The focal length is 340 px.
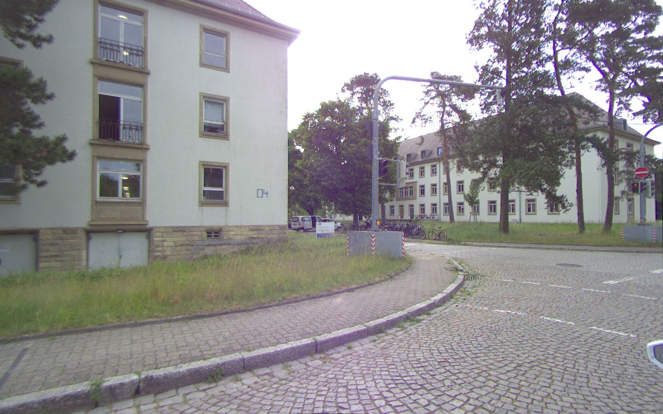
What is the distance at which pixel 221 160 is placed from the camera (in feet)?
59.5

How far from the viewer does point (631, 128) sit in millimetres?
49438

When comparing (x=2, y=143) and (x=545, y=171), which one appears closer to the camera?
(x=2, y=143)

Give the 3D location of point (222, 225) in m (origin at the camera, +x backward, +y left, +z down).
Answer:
(-18.09, 5.94, 0.79)

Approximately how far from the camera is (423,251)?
14.9 meters

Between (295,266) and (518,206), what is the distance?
4877cm

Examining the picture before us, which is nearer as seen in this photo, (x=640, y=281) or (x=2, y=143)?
(x=640, y=281)

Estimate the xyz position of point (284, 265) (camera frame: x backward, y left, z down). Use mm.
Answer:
(-8351, 1217, 1310)

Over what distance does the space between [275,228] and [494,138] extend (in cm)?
1495

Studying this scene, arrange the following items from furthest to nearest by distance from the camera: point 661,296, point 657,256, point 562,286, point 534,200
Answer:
point 534,200 → point 657,256 → point 562,286 → point 661,296

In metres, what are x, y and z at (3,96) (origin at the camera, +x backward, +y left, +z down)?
(-10.12, 9.85, -3.24)

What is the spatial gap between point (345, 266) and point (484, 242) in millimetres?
13796

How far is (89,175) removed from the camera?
49.7 feet

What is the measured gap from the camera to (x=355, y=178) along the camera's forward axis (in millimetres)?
31904

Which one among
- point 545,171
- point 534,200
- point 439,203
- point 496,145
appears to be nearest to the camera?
point 545,171

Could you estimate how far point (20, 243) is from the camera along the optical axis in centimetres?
1425

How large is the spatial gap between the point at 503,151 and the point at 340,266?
21968 mm

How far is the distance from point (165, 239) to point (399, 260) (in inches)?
473

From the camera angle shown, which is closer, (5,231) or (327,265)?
(327,265)

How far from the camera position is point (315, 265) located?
7.75m

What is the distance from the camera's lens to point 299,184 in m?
54.3

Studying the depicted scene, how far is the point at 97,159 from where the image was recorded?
19.0m

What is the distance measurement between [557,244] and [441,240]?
6.05 metres
